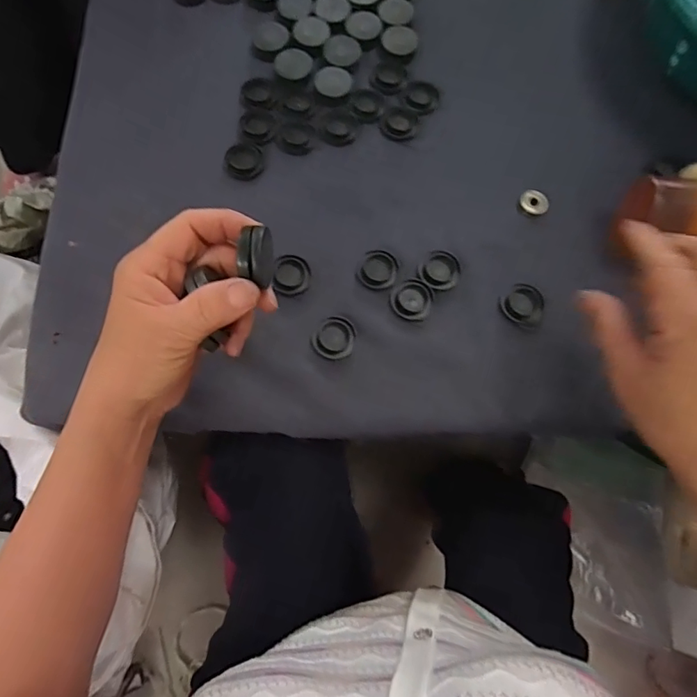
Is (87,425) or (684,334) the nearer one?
(684,334)

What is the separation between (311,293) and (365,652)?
0.249 meters

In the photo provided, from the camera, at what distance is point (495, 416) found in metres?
0.372

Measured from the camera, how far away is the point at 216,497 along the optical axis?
0.412 metres

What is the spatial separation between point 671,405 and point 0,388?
0.456 meters

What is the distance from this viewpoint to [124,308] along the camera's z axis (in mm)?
261

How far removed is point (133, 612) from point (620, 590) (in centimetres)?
66.8

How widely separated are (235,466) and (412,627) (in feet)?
0.591

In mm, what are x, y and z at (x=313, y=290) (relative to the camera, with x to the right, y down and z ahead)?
(-28, -45, 395)

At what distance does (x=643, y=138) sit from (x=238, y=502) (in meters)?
0.494

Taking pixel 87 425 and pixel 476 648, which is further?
pixel 476 648

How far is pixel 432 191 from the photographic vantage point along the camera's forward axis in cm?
43.2

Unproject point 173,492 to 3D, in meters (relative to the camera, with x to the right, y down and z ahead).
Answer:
(-0.174, 0.143, 0.495)

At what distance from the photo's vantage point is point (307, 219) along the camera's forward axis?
16.41 inches

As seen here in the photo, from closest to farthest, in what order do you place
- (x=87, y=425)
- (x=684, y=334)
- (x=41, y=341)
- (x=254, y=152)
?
1. (x=684, y=334)
2. (x=87, y=425)
3. (x=41, y=341)
4. (x=254, y=152)

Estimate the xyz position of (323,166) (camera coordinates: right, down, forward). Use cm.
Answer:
(-2.2, -15.5, 43.4)

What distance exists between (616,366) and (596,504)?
55.4 cm

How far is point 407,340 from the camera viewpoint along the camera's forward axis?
38.5 centimetres

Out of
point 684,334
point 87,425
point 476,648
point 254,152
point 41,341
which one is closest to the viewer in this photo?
point 684,334

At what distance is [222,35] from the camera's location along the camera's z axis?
472 millimetres

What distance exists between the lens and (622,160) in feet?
1.623

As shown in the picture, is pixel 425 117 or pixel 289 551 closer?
pixel 289 551

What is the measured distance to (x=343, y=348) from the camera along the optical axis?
0.381 metres
